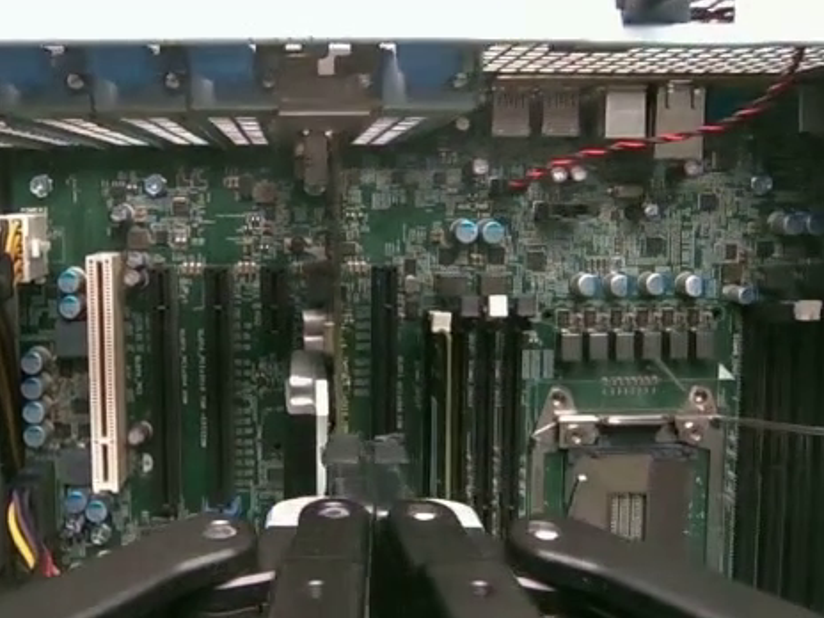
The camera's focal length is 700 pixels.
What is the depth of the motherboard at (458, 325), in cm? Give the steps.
Physical size ≈ 27.4 cm
Opposite edges: (20, 321), (741, 328)
Size in pixels = √((741 - 20)² + (328 - 321)²) = 721 px
Distance = focal length × physical size / size in pixels = 700 × 27.4 / 721 = 26.6 cm
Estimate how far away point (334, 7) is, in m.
0.108
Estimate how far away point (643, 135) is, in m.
0.233
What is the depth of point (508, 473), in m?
0.265
